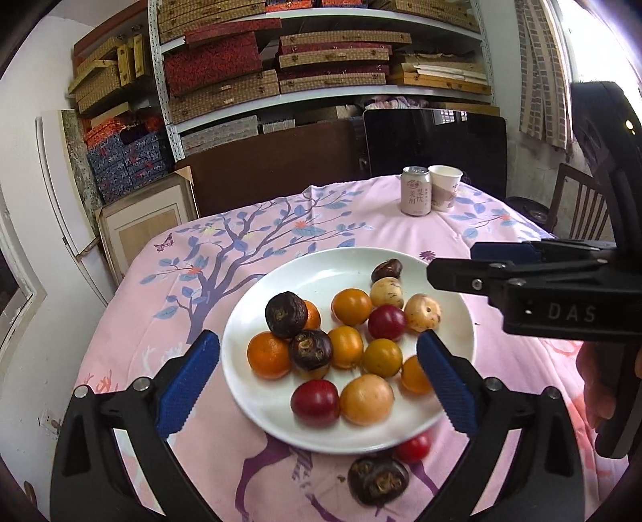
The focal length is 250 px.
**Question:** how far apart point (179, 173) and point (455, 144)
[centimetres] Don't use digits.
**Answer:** one hundred forty-one centimetres

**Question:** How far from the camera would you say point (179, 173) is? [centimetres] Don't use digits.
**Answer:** ninety-nine centimetres

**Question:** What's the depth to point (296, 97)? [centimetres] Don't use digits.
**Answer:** ninety-six centimetres

